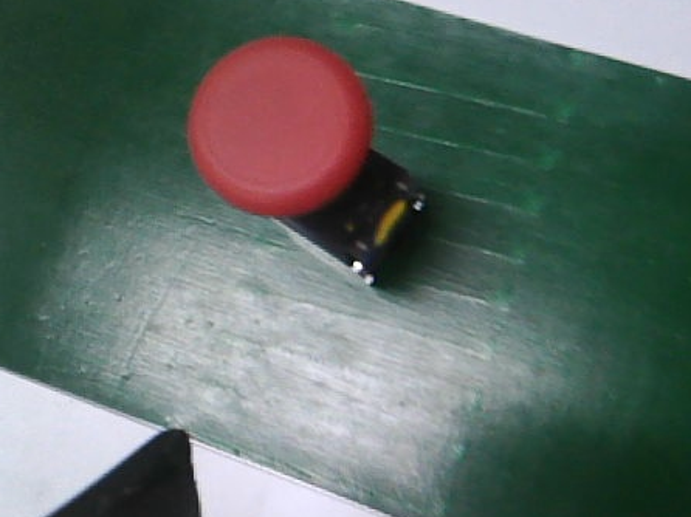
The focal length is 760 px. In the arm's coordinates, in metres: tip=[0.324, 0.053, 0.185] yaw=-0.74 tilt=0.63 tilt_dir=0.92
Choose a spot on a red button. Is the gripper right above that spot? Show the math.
Red button: at (279, 119)
Going straight down, the gripper lands at: (484, 481)
Offset right in the image ≈ -0.032 m
Offset up in the image ≈ 0.067 m
Image right, in the arm's axes = (cos(yaw), sin(yaw)) = (cos(-0.74), sin(-0.74)) = (0.738, -0.674)
Image up, in the arm's axes = (-sin(yaw), cos(yaw)) = (0.674, 0.738)
Move = offset right × image right + offset up × image up = -0.032 × (0.738, -0.674) + 0.067 × (0.674, 0.738) = (0.022, 0.071) m
Goal = tip + move = (0.324, 0.053) + (0.022, 0.071) = (0.346, 0.124) m
Distance to move = √(0.022² + 0.071²) = 0.074 m
Lined up (within 0.02 m)? 0.074 ≥ 0.02, so no
